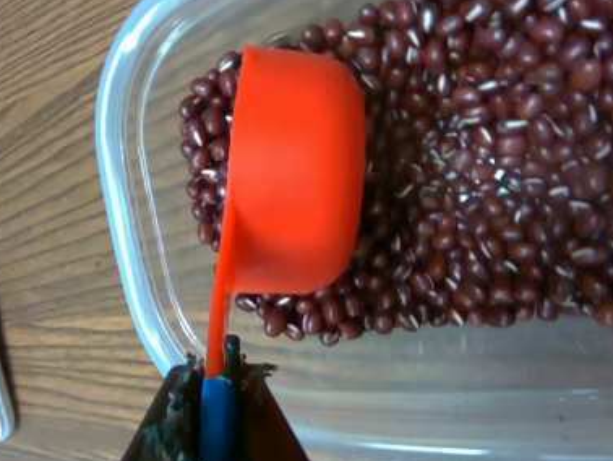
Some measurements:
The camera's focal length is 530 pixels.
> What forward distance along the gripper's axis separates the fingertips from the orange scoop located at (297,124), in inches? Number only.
1.4
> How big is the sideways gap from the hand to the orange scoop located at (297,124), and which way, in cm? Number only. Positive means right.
+1.4
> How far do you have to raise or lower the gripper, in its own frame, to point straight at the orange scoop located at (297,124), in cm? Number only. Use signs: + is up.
+4.0
